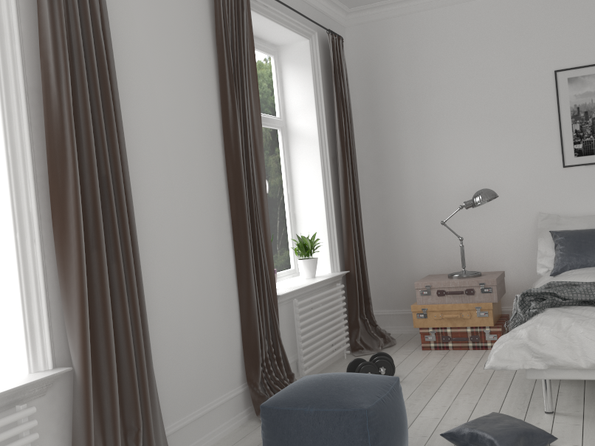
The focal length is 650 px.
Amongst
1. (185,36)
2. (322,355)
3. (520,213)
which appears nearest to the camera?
(185,36)

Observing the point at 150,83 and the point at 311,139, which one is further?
the point at 311,139

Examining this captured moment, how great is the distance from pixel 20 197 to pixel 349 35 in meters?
4.21

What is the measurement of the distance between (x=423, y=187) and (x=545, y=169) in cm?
106

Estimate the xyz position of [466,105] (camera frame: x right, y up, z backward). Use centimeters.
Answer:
(149, 103, -570)

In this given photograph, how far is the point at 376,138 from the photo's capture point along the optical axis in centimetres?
605

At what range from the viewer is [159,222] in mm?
3309

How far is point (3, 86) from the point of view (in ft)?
8.34

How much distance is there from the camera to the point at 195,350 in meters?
3.51

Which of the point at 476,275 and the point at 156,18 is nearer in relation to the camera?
the point at 156,18

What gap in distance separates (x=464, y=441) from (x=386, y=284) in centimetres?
310

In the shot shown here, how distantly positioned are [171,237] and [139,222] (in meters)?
0.26

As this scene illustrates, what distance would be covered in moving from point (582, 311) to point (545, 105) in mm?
2485

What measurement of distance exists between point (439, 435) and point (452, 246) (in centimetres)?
273

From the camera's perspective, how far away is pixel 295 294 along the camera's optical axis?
15.1ft

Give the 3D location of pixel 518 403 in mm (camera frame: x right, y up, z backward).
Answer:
(1257, -1026, -3681)

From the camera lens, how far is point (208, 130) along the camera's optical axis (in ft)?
12.5

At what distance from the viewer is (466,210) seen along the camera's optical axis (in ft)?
18.9

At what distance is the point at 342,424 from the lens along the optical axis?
271 centimetres

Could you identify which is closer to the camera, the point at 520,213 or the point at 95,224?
the point at 95,224

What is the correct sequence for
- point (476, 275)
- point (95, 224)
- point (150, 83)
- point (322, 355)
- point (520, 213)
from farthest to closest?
point (520, 213), point (476, 275), point (322, 355), point (150, 83), point (95, 224)

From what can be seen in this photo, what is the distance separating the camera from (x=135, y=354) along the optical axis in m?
2.81

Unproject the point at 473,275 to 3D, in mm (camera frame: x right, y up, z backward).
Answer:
(1406, -416, -5184)
